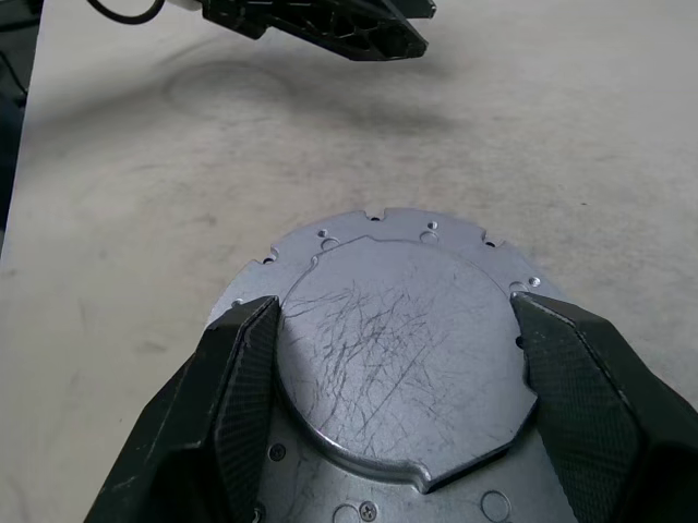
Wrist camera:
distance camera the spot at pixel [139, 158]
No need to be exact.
0.22 m
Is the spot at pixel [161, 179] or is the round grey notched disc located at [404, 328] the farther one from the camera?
the spot at pixel [161, 179]
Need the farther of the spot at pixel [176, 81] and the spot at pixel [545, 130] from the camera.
the spot at pixel [176, 81]
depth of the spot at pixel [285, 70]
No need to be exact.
0.26 m
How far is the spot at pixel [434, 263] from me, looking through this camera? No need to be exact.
0.11 m
